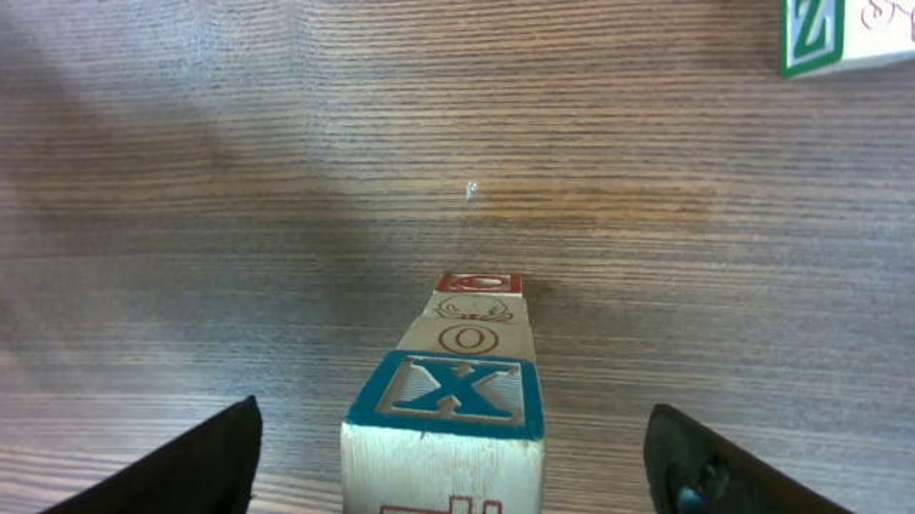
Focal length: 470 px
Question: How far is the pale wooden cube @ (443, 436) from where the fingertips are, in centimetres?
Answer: 3.1 centimetres

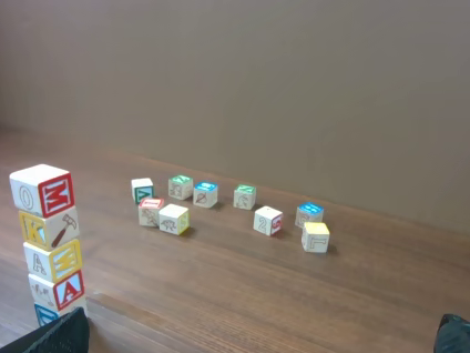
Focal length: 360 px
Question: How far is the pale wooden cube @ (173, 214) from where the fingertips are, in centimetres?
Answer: 41.2 centimetres

